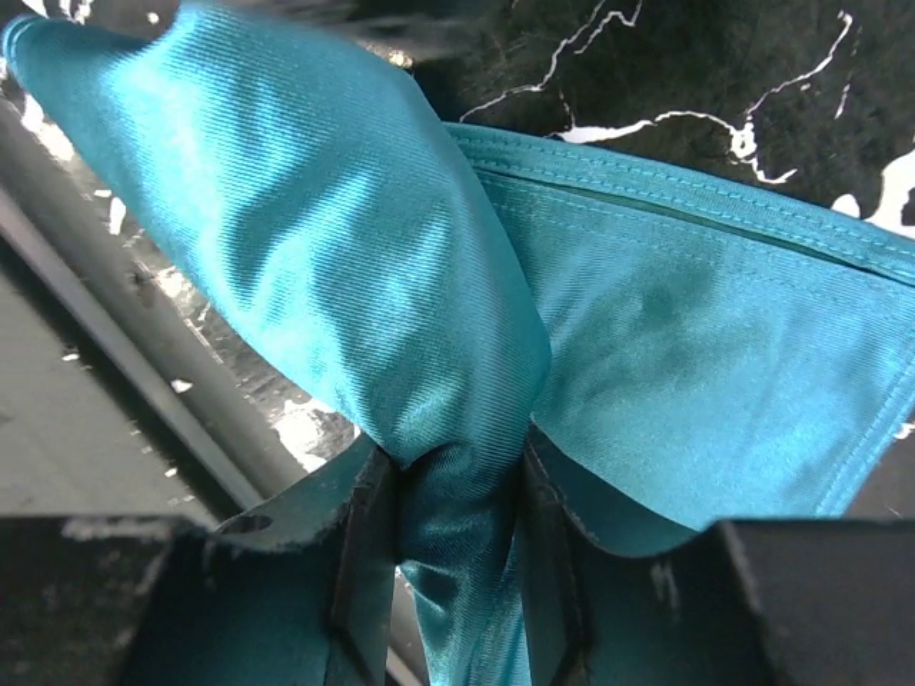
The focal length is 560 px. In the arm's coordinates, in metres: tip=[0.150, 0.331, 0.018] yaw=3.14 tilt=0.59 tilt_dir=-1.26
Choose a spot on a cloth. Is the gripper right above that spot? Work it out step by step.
Cloth: pixel (455, 282)
Going straight down, the gripper lands at: (456, 422)
Offset right in the image ~ 0.007 m
Offset up in the image ~ 0.044 m
Image right, in the arm's axes = (cos(yaw), sin(yaw)) = (cos(3.14), sin(3.14)) = (-1.000, 0.002)
Image up, in the arm's axes = (-sin(yaw), cos(yaw)) = (-0.002, -1.000)
Move = offset right * image right + offset up * image up = 0.007 * (-1.000, 0.002) + 0.044 * (-0.002, -1.000) = (-0.007, -0.044) m
Target = tip + move = (0.150, 0.331) + (-0.007, -0.044) = (0.143, 0.287) m
Distance to move = sqrt((-0.007)**2 + (-0.044)**2) = 0.045 m
Lined up (within 0.02 m)? 0.045 >= 0.02, so no
